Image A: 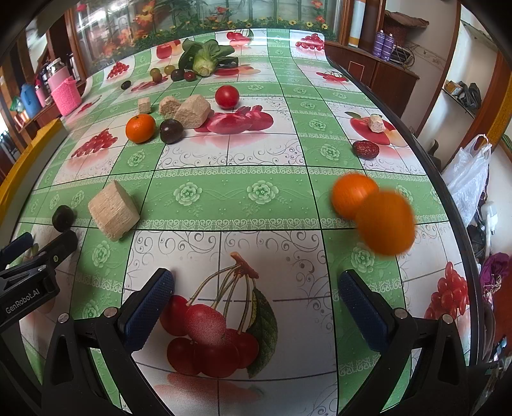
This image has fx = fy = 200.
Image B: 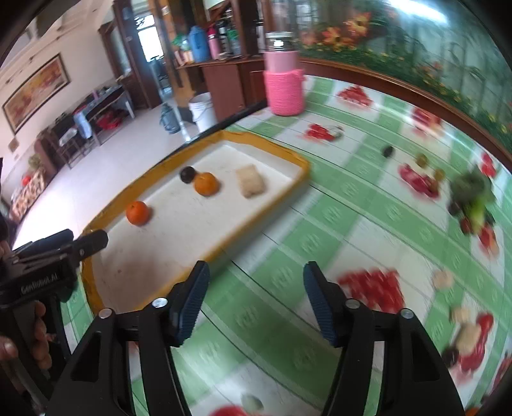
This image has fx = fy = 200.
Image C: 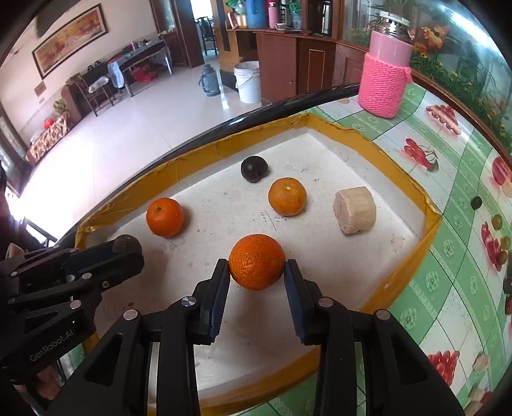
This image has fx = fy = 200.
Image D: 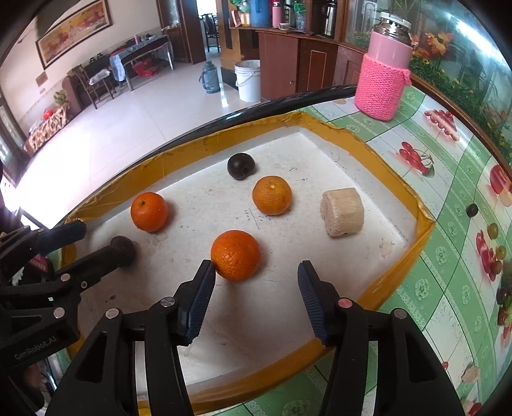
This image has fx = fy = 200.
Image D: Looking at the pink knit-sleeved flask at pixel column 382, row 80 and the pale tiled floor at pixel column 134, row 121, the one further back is the pale tiled floor.
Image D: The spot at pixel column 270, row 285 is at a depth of 13.6 cm.
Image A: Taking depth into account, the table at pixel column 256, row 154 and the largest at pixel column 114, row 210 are 12.2 cm apart.
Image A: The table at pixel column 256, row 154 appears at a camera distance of 16.6 cm.
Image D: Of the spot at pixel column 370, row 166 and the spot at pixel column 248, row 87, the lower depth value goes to the spot at pixel column 370, row 166.
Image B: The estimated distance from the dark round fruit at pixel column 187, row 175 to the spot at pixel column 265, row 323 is 22.2 cm.
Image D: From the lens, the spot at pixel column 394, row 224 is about 14.8 cm away.
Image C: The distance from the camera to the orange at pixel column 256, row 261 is 10.8 cm.
